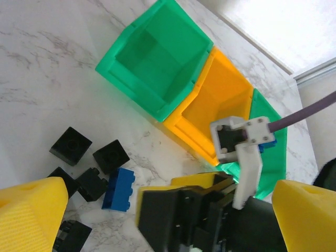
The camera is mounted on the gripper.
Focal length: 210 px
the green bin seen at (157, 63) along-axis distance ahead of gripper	13in
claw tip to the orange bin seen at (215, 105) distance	15in
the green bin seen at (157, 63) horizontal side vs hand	left
